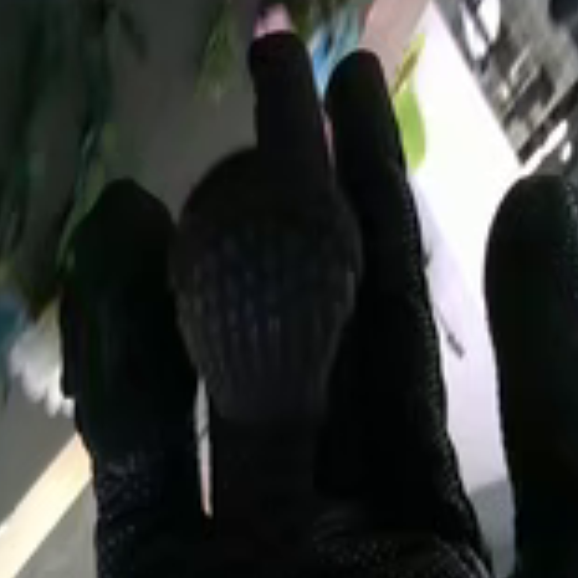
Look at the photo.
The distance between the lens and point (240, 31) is 248 mm.
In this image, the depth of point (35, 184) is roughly 179 mm.
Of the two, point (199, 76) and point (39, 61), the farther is point (199, 76).
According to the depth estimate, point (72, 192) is 198 mm from the camera.
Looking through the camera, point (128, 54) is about 189 mm away.
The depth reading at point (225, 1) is 225 mm.
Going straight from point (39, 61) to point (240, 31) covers 118 mm.
